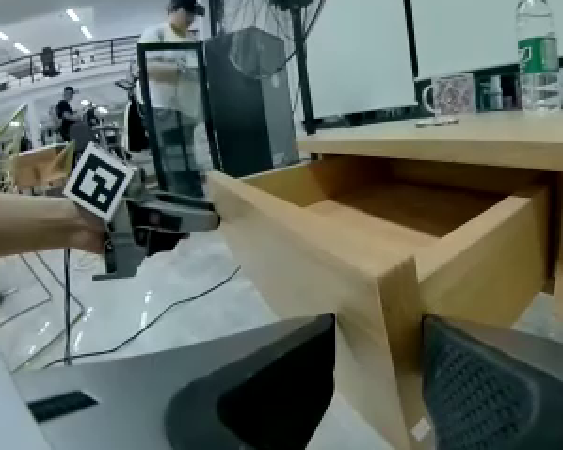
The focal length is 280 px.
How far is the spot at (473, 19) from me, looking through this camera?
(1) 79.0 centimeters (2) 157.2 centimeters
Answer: 1
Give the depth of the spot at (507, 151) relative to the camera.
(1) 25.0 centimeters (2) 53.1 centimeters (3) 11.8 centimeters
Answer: 3
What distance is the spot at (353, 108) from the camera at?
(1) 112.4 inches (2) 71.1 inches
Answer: 2
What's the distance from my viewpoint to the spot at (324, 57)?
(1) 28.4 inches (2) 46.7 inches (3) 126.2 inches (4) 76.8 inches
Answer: 4
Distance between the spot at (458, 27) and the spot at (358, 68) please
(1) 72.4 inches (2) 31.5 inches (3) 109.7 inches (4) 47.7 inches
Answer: 2
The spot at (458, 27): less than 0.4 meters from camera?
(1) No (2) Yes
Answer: 1
